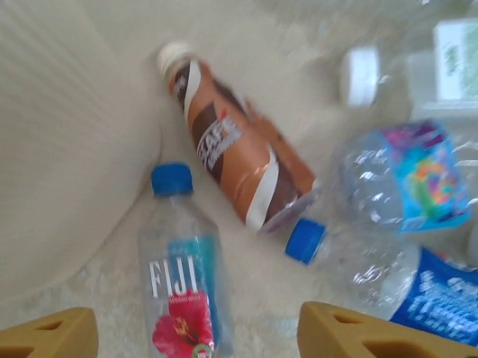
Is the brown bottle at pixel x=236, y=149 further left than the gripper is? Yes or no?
no
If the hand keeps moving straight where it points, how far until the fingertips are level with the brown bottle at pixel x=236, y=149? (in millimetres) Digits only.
148
